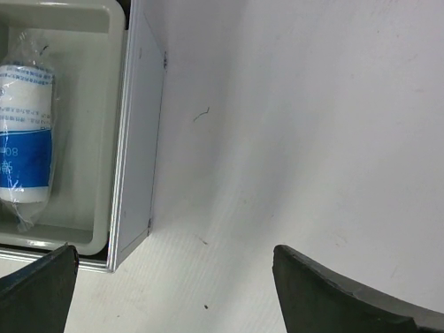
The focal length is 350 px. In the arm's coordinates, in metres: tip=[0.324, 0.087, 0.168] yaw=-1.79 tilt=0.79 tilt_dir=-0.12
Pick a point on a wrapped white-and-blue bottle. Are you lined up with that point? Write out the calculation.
Wrapped white-and-blue bottle: at (23, 133)
Going straight down, the gripper lands at: (194, 213)
Offset right in the picture ≈ -0.097 m
Offset up in the picture ≈ 0.058 m
Picture right, in the arm's axes = (cos(yaw), sin(yaw)) = (cos(-1.79), sin(-1.79)) = (-0.217, -0.976)
Picture up, in the arm's axes = (-sin(yaw), cos(yaw)) = (0.976, -0.217)
Move = offset right × picture right + offset up × picture up = -0.097 × (-0.217, -0.976) + 0.058 × (0.976, -0.217) = (0.078, 0.082) m
Goal = tip + move = (0.324, 0.087) + (0.078, 0.082) = (0.402, 0.169) m
Distance to move = √(0.078² + 0.082²) = 0.113 m
Lined up (within 0.02 m)? 0.113 ≥ 0.02, so no
